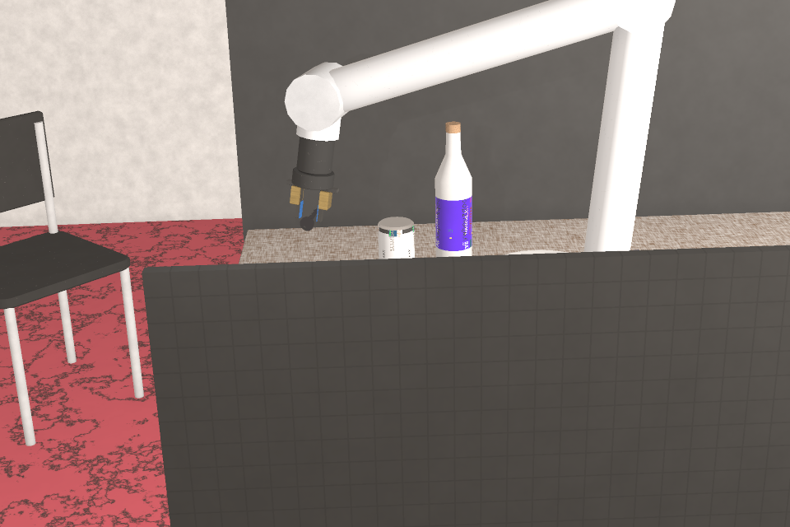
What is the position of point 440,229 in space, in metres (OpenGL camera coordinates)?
(0.094, 0.071, -2.325)

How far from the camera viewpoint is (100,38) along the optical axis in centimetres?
479.2

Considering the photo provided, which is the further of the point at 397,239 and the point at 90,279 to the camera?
the point at 90,279

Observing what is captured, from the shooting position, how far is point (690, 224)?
256.7 cm

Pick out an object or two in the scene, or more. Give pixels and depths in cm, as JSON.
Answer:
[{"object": "can", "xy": [396, 238], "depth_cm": 226.8}]

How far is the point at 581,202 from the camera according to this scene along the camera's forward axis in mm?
2607

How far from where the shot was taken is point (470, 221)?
7.633ft

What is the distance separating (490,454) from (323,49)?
120.1 centimetres

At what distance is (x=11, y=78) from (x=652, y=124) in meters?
3.23

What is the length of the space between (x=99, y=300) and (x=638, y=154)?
289.8 cm

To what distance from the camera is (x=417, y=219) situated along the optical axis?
261.0 centimetres

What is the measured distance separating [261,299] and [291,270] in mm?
57

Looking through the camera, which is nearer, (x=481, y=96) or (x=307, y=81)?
(x=307, y=81)

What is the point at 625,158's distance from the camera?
5.876ft

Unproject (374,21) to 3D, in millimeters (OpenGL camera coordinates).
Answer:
(-46, 524, -2442)

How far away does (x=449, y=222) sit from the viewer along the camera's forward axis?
2308 mm

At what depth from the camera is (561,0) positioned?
1.75 metres

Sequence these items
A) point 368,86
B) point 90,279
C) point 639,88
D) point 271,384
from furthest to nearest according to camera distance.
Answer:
point 90,279
point 368,86
point 639,88
point 271,384
